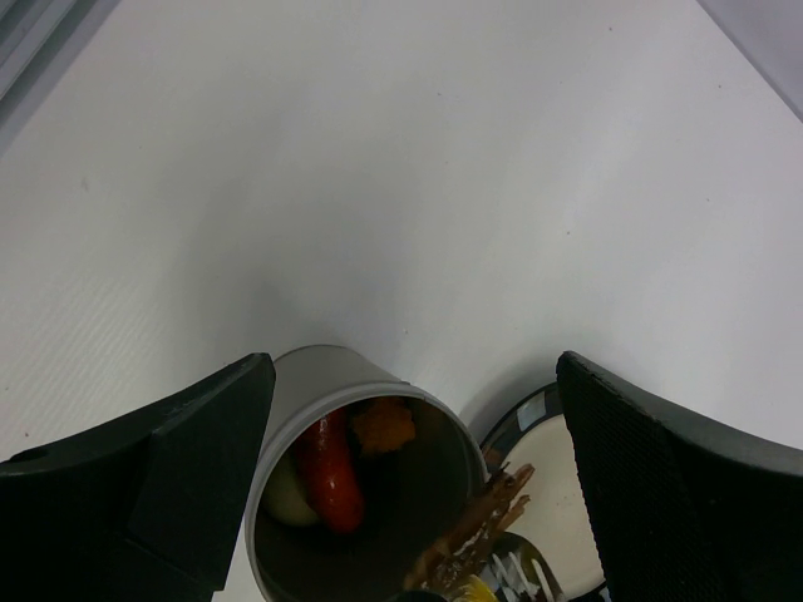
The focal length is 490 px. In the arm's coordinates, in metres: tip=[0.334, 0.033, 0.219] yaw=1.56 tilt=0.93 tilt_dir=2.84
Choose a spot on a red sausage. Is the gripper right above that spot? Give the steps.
Red sausage: at (329, 470)
Going straight down, the gripper lands at: (309, 330)
Gap right in the picture ≈ -0.005 m (as if seen from straight overhead; perspective puts the point's pixel right of the landing spot)
Gap up in the picture ≈ -0.067 m
Picture right, in the arm's axes = (cos(yaw), sin(yaw)) = (cos(1.56), sin(1.56)) = (0.011, 1.000)
Picture up, in the arm's axes = (-sin(yaw), cos(yaw)) = (-1.000, 0.011)
Move = gap right × picture right + gap up × picture up = -0.005 × (0.011, 1.000) + (-0.067) × (-1.000, 0.011) = (0.067, -0.006) m
New position = tip + move = (0.334, 0.033) + (0.067, -0.006) = (0.401, 0.027) m
Length of the move = √(0.067² + (-0.006)²) = 0.067 m
Lined up (within 0.02 m)? 0.067 ≥ 0.02, so no
